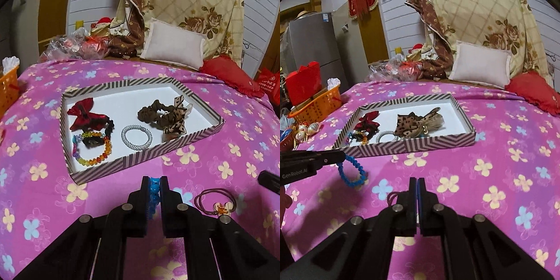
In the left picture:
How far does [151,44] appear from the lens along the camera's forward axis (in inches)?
28.40

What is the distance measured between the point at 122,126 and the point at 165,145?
10.2cm

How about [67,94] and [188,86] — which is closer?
[67,94]

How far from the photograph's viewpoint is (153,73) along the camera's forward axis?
18.95 inches

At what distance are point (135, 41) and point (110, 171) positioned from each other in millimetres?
812

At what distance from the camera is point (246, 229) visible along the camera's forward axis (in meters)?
0.144

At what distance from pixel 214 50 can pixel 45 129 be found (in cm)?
109.4

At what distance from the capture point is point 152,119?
0.280 m

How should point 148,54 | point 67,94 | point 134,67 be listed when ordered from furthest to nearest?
1. point 148,54
2. point 134,67
3. point 67,94

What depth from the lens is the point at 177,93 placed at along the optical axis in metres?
0.399

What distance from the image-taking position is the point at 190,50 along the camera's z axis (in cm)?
71.1

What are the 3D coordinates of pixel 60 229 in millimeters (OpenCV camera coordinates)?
(-116, 121, 139)

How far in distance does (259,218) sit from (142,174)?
24.4 centimetres

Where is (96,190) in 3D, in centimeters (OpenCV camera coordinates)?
(-6.6, 7.3, 18.7)

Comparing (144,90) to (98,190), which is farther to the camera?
(144,90)

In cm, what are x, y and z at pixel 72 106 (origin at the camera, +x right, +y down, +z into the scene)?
(-16.2, -7.9, 29.3)

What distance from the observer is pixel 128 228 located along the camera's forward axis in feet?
0.214

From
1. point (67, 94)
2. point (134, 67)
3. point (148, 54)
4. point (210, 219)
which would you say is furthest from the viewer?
point (148, 54)

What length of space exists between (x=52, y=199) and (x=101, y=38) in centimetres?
93.4

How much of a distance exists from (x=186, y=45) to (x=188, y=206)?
0.955 m

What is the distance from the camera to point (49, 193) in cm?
17.1

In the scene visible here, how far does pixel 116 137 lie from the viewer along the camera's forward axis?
10.07 inches

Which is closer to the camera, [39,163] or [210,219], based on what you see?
[210,219]
